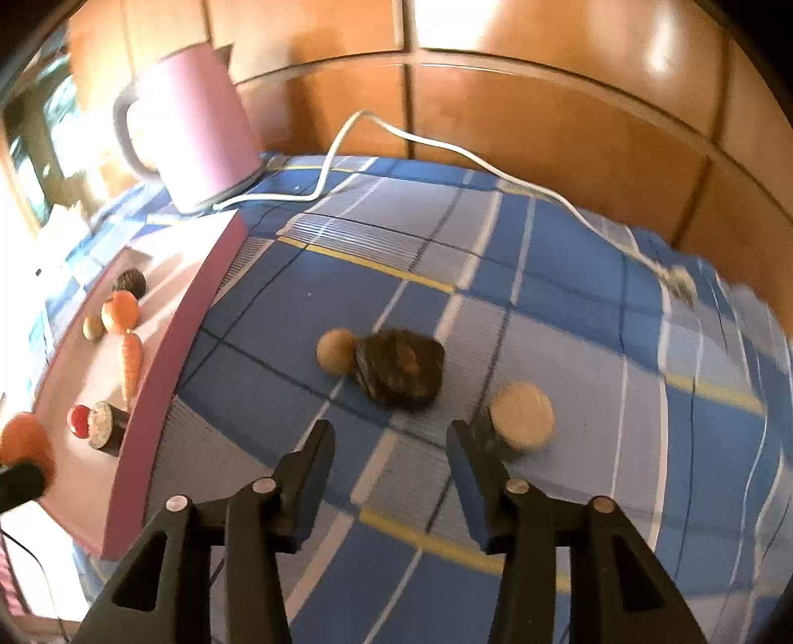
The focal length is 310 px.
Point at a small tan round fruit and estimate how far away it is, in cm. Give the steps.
Pixel: (337, 345)
Edges: (333, 375), (338, 328)
Apparent size = √((338 - 333)² + (375 - 328)²) = 47 px
Physical size ≈ 2.5 cm
Depth = focal length · physical size / apparent size = 310 · 2.5 / 47 = 16.5 cm
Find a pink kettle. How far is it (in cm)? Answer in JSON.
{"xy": [204, 153], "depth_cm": 26.7}
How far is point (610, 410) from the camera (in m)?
0.148
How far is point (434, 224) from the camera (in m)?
0.254
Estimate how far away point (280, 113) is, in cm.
36.3
